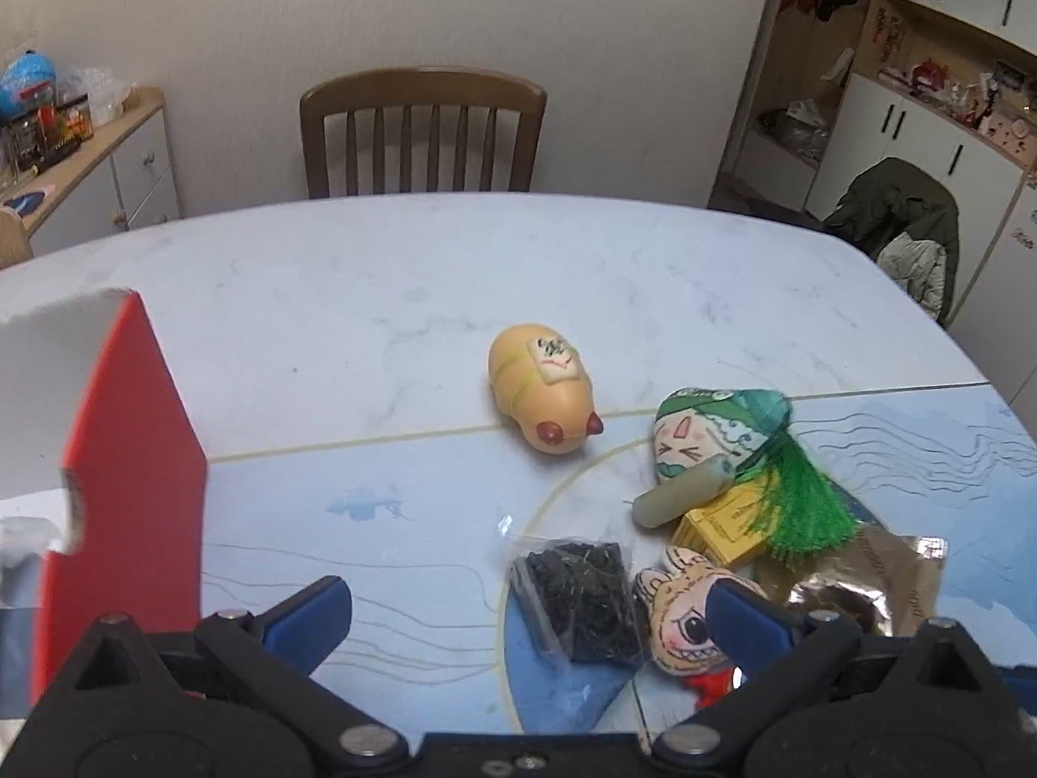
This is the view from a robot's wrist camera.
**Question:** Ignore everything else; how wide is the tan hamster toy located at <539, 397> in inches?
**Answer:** 1.9 inches.

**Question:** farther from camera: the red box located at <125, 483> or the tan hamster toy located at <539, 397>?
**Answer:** The tan hamster toy.

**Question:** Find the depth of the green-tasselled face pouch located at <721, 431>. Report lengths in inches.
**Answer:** 9.7 inches.

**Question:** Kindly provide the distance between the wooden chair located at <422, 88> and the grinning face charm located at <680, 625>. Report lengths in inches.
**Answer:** 38.3 inches.

